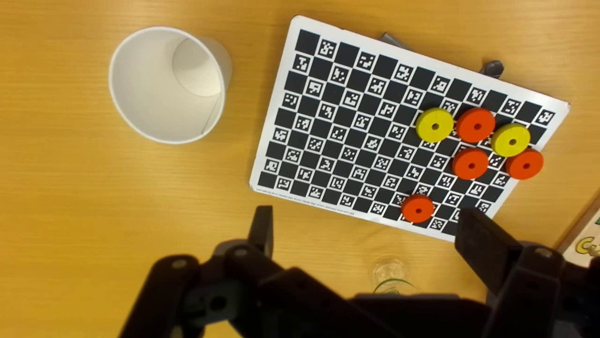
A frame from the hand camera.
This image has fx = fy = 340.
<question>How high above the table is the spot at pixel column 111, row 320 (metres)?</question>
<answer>roughly 0.000m</answer>
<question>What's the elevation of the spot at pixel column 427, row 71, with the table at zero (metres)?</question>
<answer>roughly 0.020m</answer>
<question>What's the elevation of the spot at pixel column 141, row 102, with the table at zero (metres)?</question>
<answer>roughly 0.080m</answer>
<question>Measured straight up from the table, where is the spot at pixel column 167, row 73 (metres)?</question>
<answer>roughly 0.018m</answer>
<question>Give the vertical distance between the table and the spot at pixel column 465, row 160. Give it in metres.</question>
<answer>roughly 0.026m</answer>
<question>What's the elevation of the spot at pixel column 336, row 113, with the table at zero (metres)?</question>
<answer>roughly 0.015m</answer>
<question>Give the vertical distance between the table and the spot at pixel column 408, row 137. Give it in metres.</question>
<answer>roughly 0.015m</answer>
